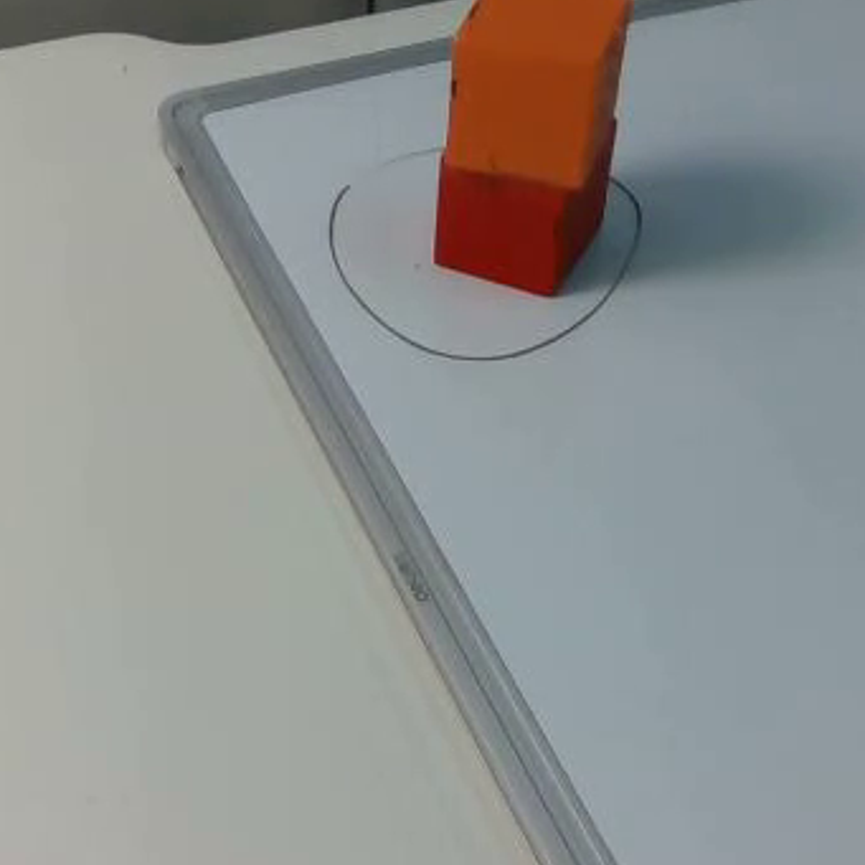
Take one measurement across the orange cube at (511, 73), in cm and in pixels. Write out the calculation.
True size: about 5.7 cm
Edge pixels: (452, 64), (615, 91)
Size in the image = sqrt((615 - 452)^2 + (91 - 64)^2) = 165 px
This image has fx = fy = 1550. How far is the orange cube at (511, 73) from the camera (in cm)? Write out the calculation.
Depth = focal length * true size / size in the image = 1550 * 5.7 / 165 = 53.5 cm
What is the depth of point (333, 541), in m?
0.52
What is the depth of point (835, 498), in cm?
52.4
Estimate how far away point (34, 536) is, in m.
0.53
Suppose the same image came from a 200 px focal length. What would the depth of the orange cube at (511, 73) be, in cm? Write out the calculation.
Depth = focal length * true size / size in the image = 200 * 5.7 / 165 = 6.9 cm
